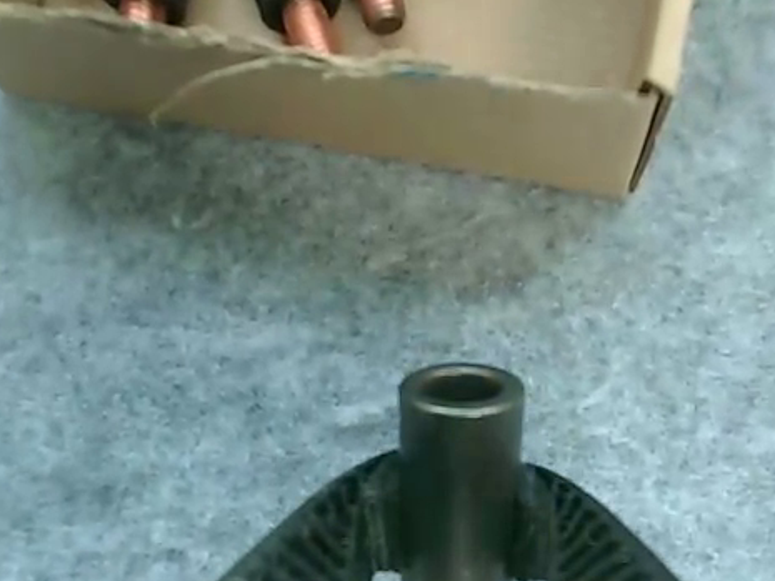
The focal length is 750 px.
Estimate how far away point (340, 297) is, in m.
0.17
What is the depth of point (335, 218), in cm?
17.4
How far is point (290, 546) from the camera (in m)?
0.10
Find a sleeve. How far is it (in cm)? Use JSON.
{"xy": [460, 488], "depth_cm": 10.9}
